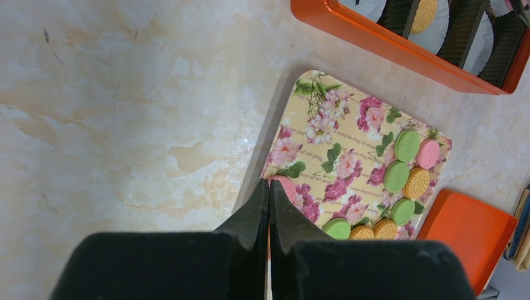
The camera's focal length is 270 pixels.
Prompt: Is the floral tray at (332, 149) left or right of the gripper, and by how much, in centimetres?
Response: Looks like 7.3 cm right.

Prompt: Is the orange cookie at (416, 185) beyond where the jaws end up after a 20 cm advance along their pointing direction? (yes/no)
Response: no

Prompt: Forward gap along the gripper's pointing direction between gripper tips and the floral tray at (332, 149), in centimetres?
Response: Close to 12.3 cm.

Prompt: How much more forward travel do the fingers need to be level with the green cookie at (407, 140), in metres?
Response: Roughly 0.162 m.

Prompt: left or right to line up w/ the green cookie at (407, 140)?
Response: Right, that's it.

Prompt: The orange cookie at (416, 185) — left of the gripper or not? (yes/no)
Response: no

